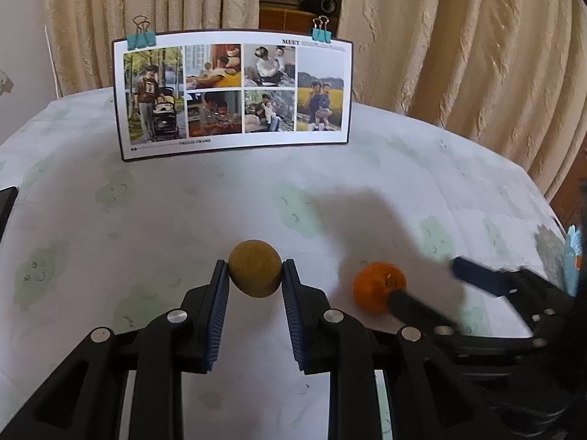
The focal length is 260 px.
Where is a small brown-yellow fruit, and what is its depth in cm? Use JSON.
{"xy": [254, 267], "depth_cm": 11.1}
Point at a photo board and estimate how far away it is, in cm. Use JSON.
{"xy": [233, 93], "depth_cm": 27.1}
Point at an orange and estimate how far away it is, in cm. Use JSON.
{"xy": [378, 286], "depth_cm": 14.9}
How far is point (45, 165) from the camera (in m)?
0.26
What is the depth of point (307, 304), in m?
0.08
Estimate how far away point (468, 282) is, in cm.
14.2
